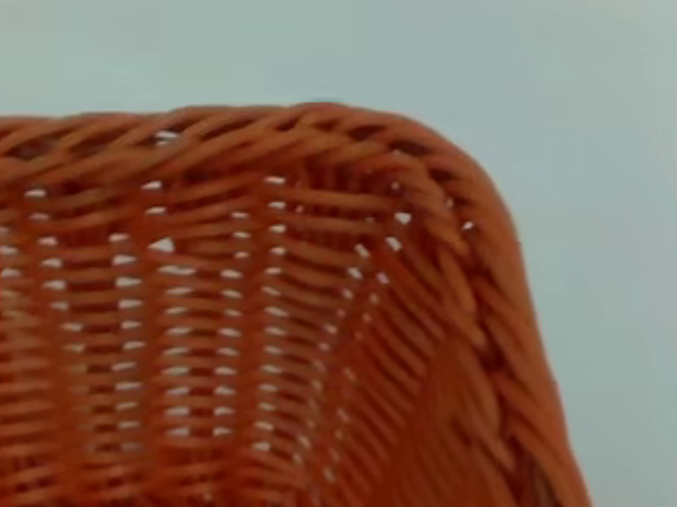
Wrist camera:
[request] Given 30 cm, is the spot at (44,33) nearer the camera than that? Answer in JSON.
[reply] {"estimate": false}
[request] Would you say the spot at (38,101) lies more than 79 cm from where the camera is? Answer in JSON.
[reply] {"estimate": false}
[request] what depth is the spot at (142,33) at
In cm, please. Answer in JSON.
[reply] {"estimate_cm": 43.8}
